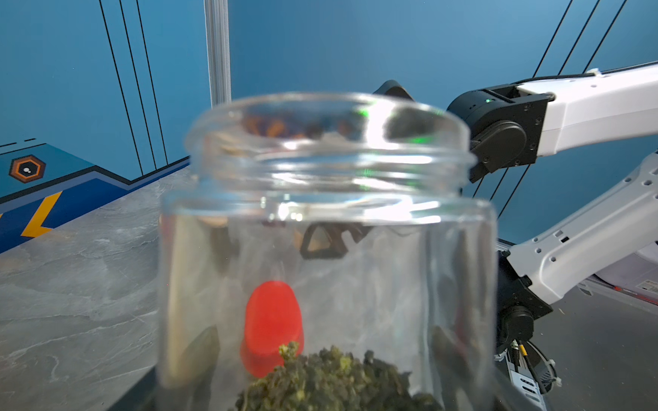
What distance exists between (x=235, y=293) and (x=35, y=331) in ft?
1.442

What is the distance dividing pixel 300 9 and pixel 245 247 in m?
0.649

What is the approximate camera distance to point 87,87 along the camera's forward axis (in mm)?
456

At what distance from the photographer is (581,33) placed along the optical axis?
44.5 cm

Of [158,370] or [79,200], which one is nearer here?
[158,370]

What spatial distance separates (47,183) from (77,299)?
0.235 metres

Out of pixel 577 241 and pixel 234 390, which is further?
pixel 577 241

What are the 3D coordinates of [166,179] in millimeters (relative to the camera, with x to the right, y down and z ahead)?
(-423, -63, 643)

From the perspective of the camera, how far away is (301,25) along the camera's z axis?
1.932 feet

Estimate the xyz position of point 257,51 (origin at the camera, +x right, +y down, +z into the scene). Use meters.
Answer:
(-0.190, -0.383, 0.652)

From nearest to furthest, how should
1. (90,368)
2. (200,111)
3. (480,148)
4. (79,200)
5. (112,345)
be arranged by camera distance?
(480,148) < (90,368) < (112,345) < (79,200) < (200,111)

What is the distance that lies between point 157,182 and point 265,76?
0.383 meters

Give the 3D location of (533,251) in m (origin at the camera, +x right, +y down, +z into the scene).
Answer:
(0.275, 0.057, 0.348)

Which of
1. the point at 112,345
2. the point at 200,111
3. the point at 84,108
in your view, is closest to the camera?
the point at 112,345

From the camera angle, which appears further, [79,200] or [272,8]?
[272,8]

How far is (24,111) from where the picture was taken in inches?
15.38

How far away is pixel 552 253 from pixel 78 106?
79.5 cm

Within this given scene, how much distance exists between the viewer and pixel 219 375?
0.078m

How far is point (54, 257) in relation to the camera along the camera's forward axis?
1.370 ft

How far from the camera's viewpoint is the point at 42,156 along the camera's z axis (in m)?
0.430

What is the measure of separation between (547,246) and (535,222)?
34.4 centimetres

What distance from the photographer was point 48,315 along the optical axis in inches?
13.67

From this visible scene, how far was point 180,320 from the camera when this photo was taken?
0.091m
